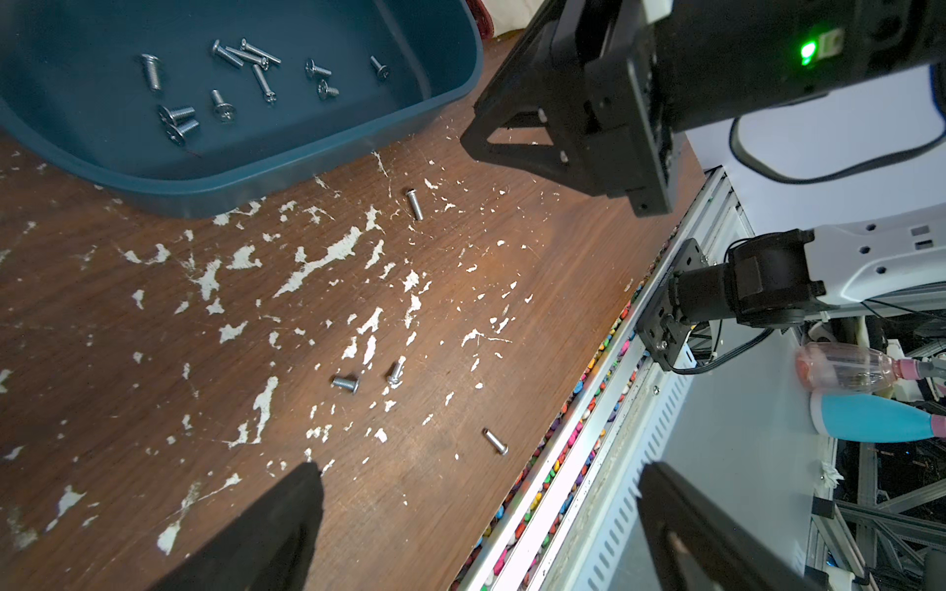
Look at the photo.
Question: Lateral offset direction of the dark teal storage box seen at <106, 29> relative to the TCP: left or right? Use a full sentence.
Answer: Measured against the claw, the dark teal storage box seen at <106, 29> lies left.

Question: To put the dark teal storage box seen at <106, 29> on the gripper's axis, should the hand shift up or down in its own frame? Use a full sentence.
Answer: To aim directly at the dark teal storage box seen at <106, 29>, the end effector must shift, in its own frame, up.

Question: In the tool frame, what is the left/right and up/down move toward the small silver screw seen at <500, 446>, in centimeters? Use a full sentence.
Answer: The alignment correction needed for the small silver screw seen at <500, 446> in the end effector's frame is 1.9 centimeters to the right and 13.5 centimeters down.

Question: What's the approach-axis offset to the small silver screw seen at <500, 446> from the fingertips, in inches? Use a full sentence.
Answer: Measured along the approach axis, the fingertips are short of the small silver screw seen at <500, 446> by 4.8 inches.

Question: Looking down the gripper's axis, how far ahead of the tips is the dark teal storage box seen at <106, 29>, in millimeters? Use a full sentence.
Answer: In the gripper's forward direction, the gap from the tips to the dark teal storage box seen at <106, 29> measures 157 millimeters.

